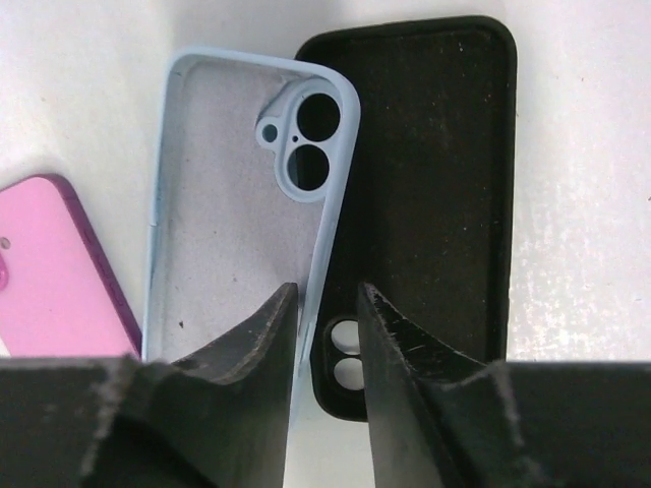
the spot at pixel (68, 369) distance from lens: 3cm.
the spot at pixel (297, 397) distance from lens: 18cm.
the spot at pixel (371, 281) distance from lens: 16cm.
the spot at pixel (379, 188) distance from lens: 15cm.
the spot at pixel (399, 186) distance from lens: 14cm.
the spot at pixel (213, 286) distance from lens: 18cm.
